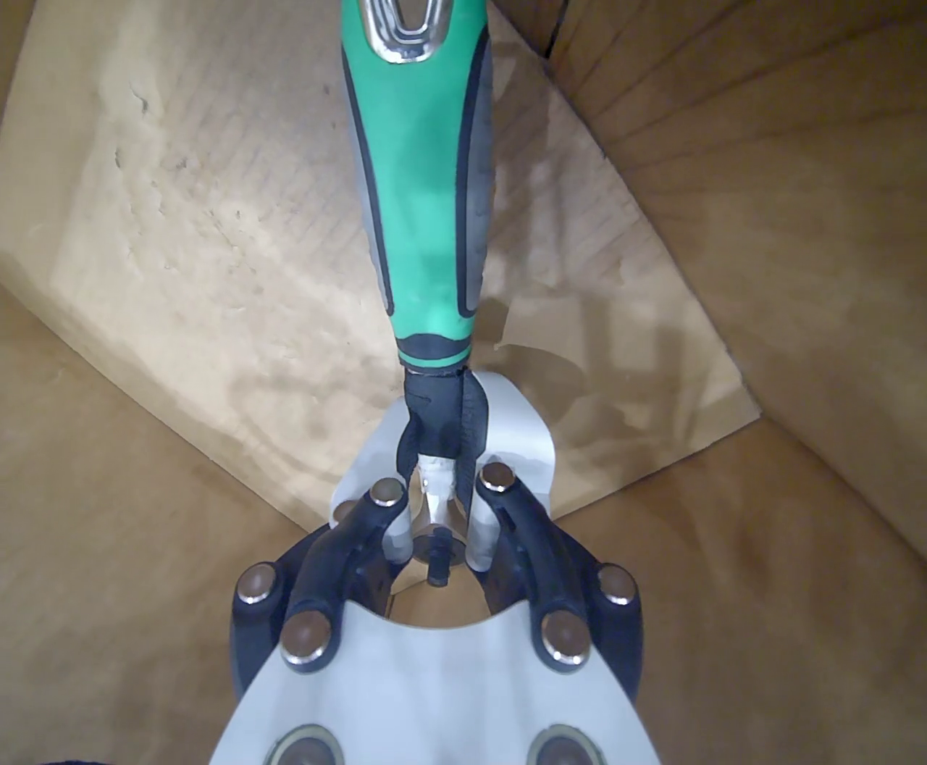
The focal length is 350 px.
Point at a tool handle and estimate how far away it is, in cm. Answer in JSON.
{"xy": [420, 88], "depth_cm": 5.4}
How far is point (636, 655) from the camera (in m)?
0.058
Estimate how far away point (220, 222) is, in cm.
12.6
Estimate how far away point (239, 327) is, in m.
0.147
